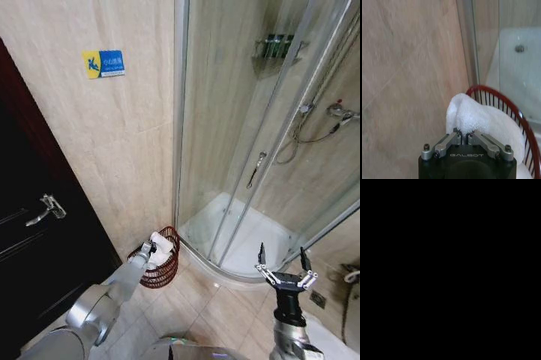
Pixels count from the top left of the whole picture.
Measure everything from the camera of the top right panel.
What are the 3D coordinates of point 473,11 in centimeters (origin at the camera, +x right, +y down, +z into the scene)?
(6.5, -17.1, 35.6)

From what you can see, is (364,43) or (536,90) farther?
(536,90)

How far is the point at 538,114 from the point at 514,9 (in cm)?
29.7

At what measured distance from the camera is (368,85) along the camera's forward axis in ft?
0.590

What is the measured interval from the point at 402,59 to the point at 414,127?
0.113 meters

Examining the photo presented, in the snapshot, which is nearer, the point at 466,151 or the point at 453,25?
the point at 466,151

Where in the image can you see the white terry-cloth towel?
(485, 119)

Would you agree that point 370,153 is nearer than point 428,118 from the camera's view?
Yes

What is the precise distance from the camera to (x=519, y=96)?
438 mm

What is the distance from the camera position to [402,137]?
9.59 inches

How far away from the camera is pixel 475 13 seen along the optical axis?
355 mm

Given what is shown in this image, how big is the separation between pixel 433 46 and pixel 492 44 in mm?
200

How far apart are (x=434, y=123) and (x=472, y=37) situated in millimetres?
227

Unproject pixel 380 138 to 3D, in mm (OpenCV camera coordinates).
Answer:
(-116, 60, 204)

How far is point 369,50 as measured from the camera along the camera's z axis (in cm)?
17.5

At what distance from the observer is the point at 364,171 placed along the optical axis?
18.9 centimetres

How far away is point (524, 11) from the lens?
36.5 cm

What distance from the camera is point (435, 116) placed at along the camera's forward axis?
1.076ft
